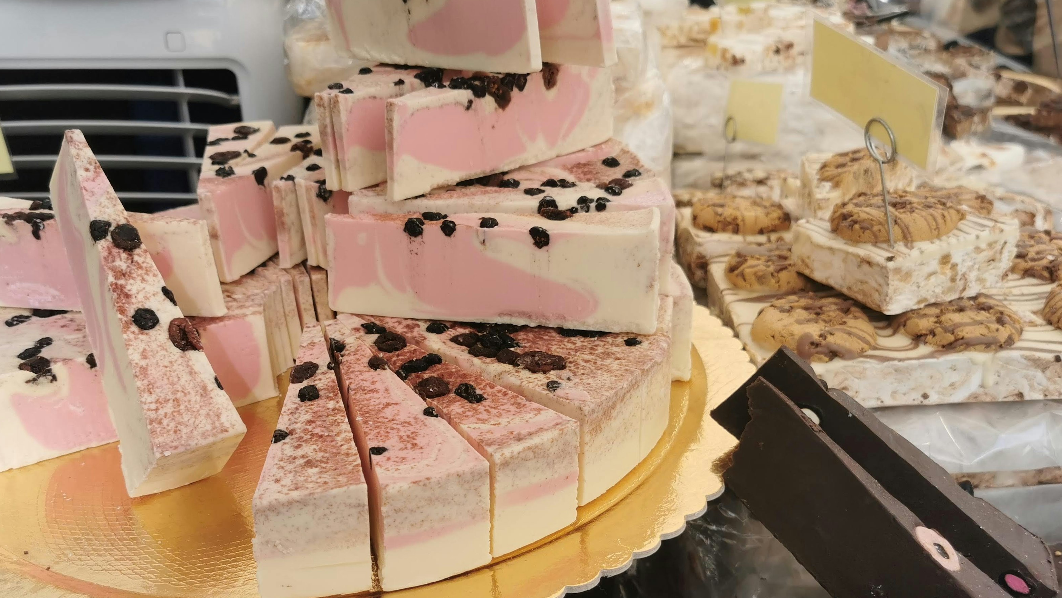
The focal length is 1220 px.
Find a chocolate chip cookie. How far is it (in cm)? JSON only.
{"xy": [963, 324], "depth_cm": 59.9}
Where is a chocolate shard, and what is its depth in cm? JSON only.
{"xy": [910, 481], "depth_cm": 46.8}
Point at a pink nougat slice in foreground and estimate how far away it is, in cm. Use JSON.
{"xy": [140, 339], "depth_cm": 49.3}
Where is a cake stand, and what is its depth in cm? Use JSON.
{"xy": [212, 593], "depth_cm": 47.2}
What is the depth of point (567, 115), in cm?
60.6
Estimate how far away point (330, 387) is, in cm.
52.3
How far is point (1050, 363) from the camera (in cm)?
59.6
